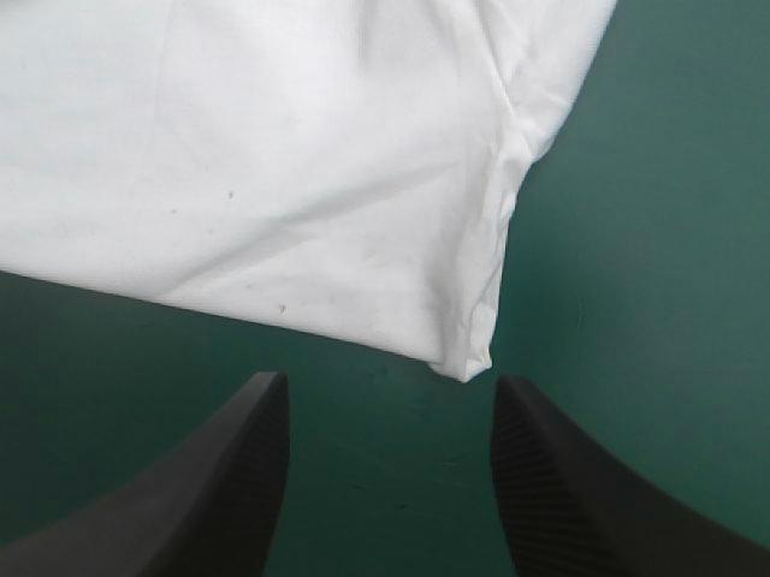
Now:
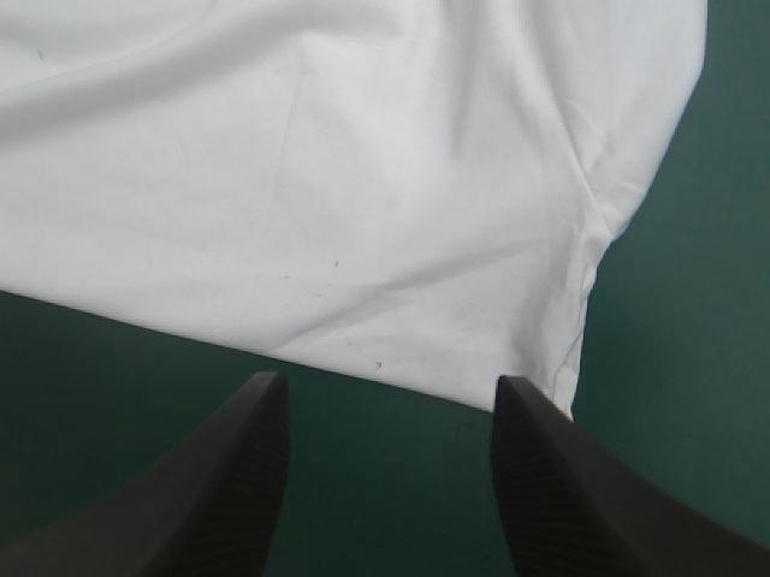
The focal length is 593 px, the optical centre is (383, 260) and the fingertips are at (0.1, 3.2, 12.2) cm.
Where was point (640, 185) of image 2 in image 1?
[564, 97]
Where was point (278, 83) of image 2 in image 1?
out of view
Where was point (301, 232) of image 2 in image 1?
[188, 158]
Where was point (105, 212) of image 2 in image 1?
out of view
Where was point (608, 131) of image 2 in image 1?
[530, 33]
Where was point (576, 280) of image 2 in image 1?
[494, 207]
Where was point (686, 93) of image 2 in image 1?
out of view
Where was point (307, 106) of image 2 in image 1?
[189, 7]
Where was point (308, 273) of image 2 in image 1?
[198, 206]
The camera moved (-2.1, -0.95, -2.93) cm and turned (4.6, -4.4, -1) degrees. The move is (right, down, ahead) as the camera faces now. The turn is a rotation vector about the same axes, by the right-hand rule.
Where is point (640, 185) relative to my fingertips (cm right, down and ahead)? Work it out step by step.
Match in image 1: (564, 97)
Lens distortion: small
With the camera's turn undone = (564, 97) rotated by (-4.6, 4.4, 1) degrees = (614, 147)
Parallax in y = 147 − 185 = -38 px
Pixels from centre = 147 − 260 = -113 px
Depth = (focal length × move down − pixels from centre × move ahead) / parallax = (593 × (-0.95) − (-113) × (-2.93)) / (-38) = (-563.35 − 331.09) / (-38) = -894.44 / (-38) = 23.5 cm
Right of the camera = (x − centre x) × depth / focal length = (640 − 383) × 23.5 / 593 = 10.2 cm
Down from the camera = (y − centre y) × depth / focal length = (185 − 260) × 23.5 / 593 = -3.0 cm
Offset = (right, down, depth) − fingertips = (10.2, -3.0, 23.5) − (0.1, 3.2, 12.2) = (10.1, -6.2, 11.3) cm
Would closing now pinch that exact spot? no
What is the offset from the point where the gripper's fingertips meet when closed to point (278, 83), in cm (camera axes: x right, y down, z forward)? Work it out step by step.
Match in image 1: out of view, so can't triangulate
Depth ≈ 28.1 cm
Right of the camera = (x − centre x) × depth / focal length = (278 − 383) × 28.1 / 593 = -5.0 cm
Down from the camera = (y − centre y) × depth / focal length = (83 − 260) × 28.1 / 593 = -8.4 cm
Offset = (right, down, depth) − fingertips = (-5.0, -8.4, 28.1) − (0.1, 3.2, 12.2) = (-5.1, -11.6, 15.9) cm
Would closing now pinch that exact spot? no
